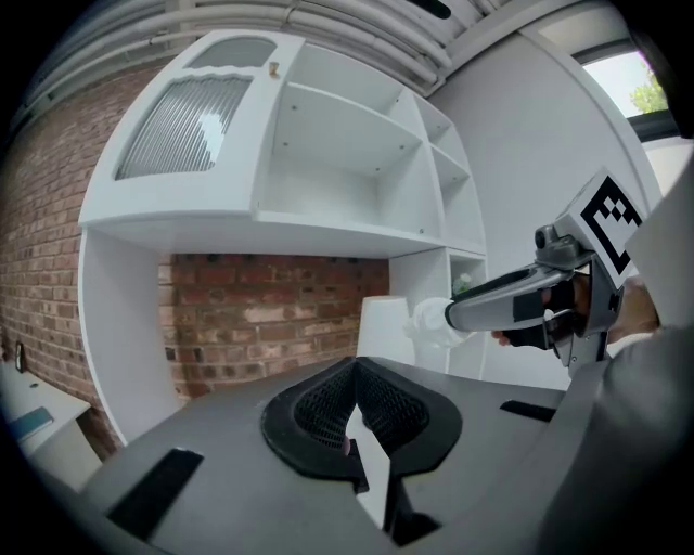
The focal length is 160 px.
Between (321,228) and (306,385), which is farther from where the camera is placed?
(321,228)

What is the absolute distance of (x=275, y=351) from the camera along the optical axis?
457 mm

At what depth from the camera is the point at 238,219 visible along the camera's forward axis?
0.583 feet

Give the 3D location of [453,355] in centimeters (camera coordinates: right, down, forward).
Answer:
(42.9, 33.0, 58.8)

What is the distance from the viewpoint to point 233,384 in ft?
1.27

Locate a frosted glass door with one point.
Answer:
(190, 125)

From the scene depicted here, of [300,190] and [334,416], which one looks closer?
[334,416]

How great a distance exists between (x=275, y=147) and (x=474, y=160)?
1073 millimetres

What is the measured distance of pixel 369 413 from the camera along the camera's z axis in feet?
0.27

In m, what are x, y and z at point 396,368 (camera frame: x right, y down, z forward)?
(0.027, 0.054, 0.088)

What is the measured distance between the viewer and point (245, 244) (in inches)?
11.88

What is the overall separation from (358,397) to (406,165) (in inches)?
22.65

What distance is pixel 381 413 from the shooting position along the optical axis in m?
0.07

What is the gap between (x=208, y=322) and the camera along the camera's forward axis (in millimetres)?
375

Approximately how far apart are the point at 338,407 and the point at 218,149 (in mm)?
302

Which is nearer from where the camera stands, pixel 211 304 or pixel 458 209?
pixel 211 304

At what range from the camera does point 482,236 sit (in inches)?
19.52

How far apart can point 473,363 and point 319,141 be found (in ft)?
3.03
